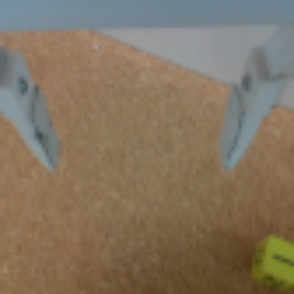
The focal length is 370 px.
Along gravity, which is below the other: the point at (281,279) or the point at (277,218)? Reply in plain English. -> It's the point at (277,218).
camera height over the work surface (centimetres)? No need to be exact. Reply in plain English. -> It's 36 centimeters up.
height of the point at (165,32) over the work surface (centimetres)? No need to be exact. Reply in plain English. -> It's 3 centimeters up.
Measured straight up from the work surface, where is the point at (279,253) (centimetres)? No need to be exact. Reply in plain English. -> It's 4 centimeters up.
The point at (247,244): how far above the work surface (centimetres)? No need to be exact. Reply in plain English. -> It's 0 centimeters up.
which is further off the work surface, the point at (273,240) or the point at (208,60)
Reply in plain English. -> The point at (273,240) is higher.
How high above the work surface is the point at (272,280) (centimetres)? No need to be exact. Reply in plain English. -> It's 2 centimeters up.
